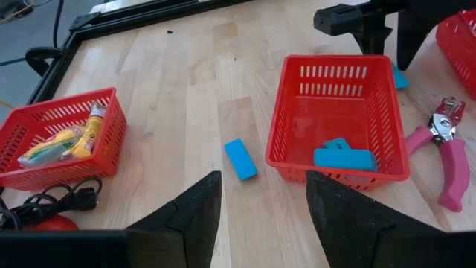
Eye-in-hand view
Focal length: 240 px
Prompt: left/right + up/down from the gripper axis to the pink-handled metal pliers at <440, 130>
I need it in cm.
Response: right: 19.7cm / down: 2.2cm

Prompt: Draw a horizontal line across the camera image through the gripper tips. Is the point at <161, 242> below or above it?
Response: below

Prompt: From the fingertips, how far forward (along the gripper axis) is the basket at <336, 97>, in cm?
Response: roughly 21.3cm

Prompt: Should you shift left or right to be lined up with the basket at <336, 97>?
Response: right

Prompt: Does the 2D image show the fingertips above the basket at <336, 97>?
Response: no

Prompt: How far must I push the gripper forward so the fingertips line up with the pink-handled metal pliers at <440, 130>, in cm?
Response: roughly 13.8cm

